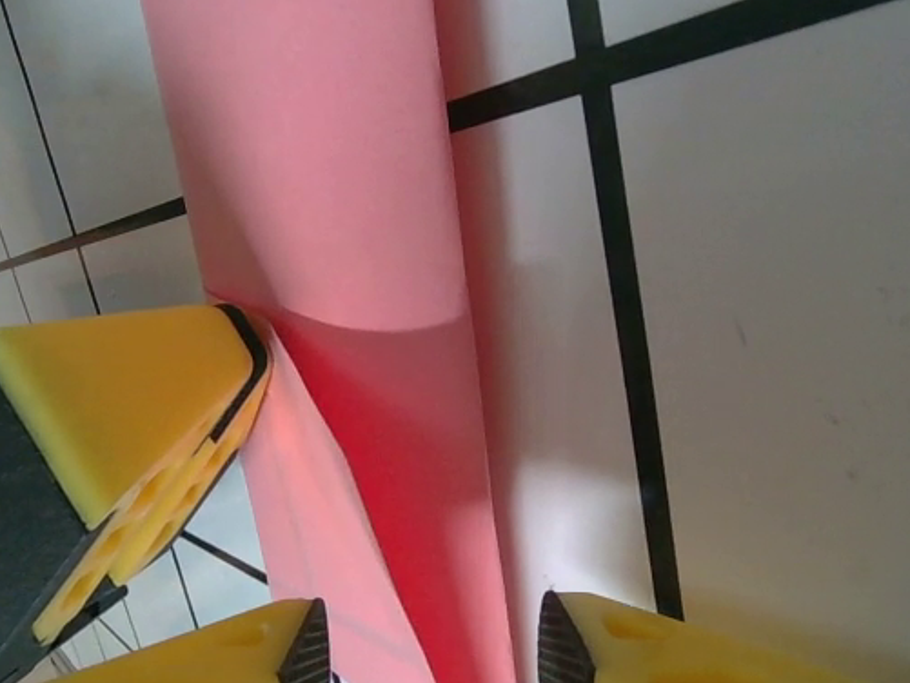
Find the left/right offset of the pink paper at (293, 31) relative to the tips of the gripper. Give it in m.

0.022 to the left

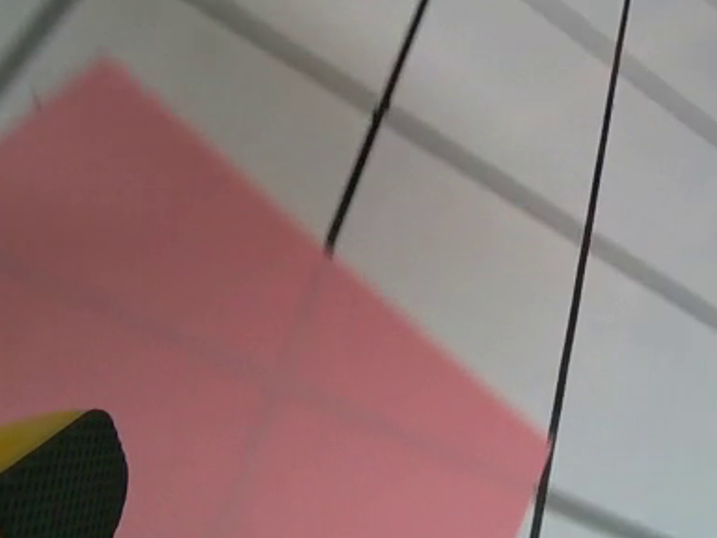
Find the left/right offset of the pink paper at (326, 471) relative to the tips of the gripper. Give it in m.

0.041 to the left

